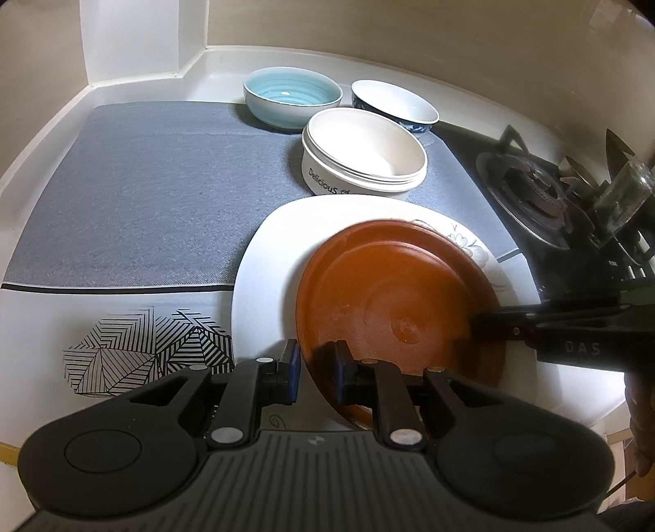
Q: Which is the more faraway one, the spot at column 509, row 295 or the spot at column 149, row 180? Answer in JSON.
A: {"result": "spot at column 149, row 180"}
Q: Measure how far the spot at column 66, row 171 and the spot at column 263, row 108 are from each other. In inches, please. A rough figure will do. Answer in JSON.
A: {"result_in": 9}
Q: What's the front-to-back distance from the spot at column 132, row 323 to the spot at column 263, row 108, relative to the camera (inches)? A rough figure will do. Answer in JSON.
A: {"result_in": 5}
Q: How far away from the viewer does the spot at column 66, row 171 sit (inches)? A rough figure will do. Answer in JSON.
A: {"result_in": 9}
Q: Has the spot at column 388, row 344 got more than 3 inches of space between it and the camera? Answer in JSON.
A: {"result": true}
